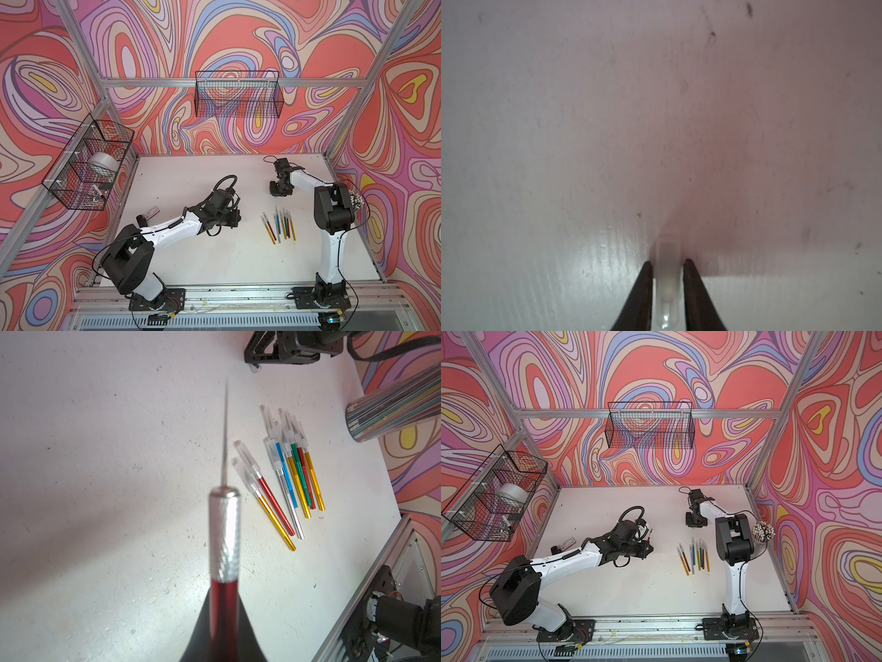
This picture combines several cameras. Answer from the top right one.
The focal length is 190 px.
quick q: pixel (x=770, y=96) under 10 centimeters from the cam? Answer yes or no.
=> yes
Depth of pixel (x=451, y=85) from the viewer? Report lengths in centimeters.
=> 9 centimeters
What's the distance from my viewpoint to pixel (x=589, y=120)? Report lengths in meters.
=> 0.09 meters
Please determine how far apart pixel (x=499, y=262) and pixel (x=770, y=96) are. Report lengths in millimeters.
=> 160 millimeters
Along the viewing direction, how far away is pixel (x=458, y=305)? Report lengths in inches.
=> 4 inches
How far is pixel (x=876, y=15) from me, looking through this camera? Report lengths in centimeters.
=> 7 centimeters
